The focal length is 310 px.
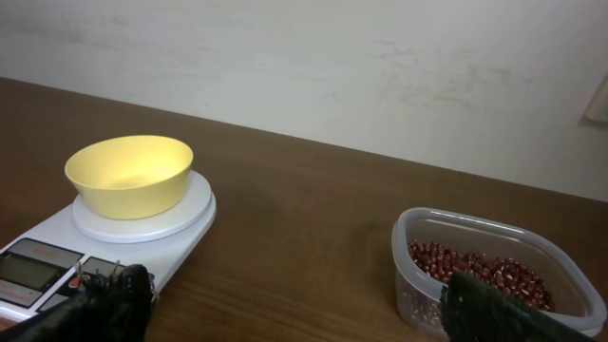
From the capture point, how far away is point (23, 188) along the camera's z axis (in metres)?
0.392

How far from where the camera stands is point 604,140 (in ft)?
1.685

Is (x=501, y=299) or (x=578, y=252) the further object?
(x=578, y=252)

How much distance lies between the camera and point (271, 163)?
53.0 cm

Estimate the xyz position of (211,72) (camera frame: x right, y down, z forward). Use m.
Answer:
(-0.183, -0.199, 0.625)

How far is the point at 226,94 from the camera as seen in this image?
2.094 feet

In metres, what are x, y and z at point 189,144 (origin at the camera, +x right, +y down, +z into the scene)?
(-0.202, -0.046, 0.558)

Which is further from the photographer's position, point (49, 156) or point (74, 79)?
point (74, 79)

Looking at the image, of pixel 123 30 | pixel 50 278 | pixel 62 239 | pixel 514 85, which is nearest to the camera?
pixel 50 278

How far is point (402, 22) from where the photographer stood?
1.667 feet

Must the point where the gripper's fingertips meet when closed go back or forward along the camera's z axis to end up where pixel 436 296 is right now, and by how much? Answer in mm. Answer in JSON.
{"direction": "forward", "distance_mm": 137}

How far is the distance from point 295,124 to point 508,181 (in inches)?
16.60

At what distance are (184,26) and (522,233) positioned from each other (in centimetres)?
63.4

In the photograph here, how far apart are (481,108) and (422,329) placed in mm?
417

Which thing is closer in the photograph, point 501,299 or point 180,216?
point 501,299

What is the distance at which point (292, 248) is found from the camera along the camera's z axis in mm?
357

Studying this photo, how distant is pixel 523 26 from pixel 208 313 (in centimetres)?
58.7

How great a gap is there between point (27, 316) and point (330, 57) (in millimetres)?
524

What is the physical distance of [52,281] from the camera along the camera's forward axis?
0.854 ft

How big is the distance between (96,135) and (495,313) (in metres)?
0.637

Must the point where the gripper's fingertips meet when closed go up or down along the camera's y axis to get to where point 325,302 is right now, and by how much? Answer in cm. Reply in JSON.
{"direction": "down", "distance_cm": 9.2}

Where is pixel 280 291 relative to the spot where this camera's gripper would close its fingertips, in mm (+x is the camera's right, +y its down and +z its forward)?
(-20, 84, 208)

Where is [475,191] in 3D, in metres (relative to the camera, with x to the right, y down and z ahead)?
(0.300, 0.036, 0.528)

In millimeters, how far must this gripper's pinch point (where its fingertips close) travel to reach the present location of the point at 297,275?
241

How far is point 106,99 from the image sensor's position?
0.711 metres

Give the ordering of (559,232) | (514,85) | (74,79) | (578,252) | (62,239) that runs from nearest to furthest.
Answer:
(62,239), (578,252), (559,232), (514,85), (74,79)

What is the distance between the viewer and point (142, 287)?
9.1 centimetres
